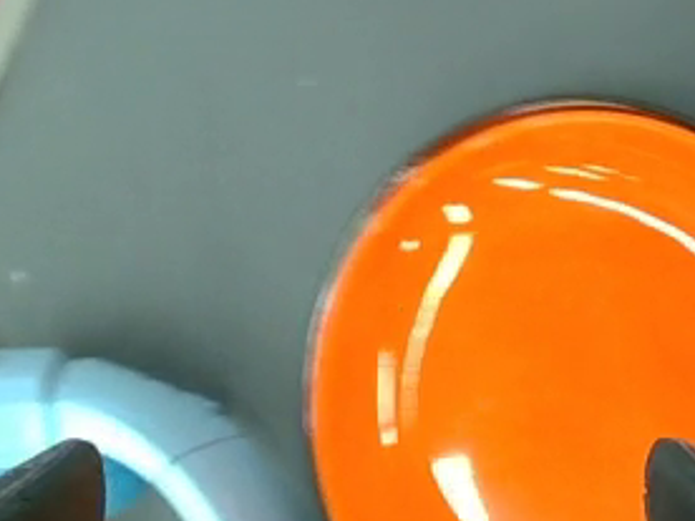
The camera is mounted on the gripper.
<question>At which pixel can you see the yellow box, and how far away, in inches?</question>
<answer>yellow box not visible</answer>
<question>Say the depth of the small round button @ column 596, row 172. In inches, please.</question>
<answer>no small round button in view</answer>
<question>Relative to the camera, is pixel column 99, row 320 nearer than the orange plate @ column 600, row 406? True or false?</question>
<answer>false</answer>
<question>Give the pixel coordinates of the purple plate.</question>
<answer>purple plate not found</answer>
